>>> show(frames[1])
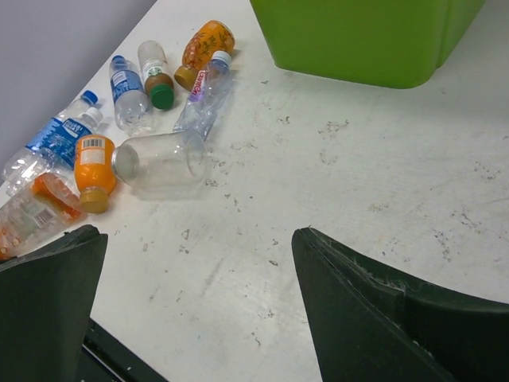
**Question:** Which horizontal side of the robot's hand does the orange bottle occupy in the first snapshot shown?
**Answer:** left

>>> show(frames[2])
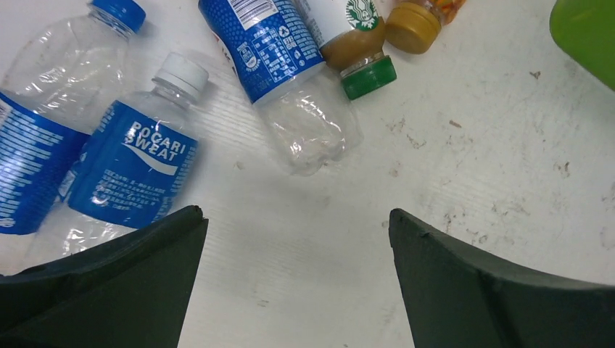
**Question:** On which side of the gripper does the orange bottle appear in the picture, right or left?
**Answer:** right

